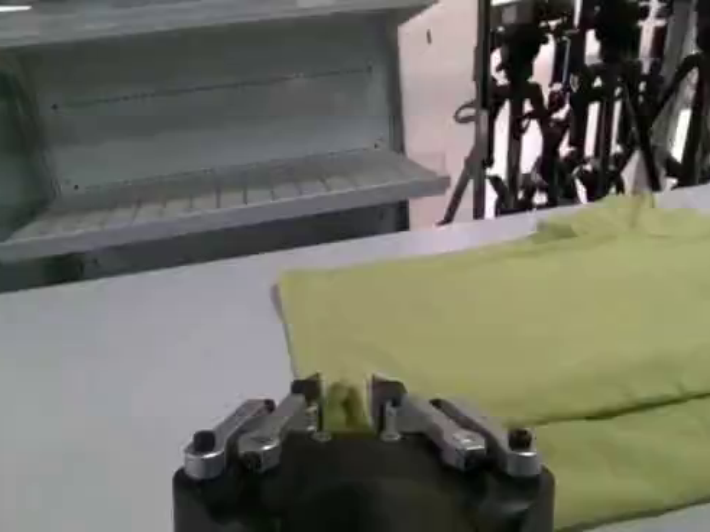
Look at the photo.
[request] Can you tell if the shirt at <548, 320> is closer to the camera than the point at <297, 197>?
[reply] yes
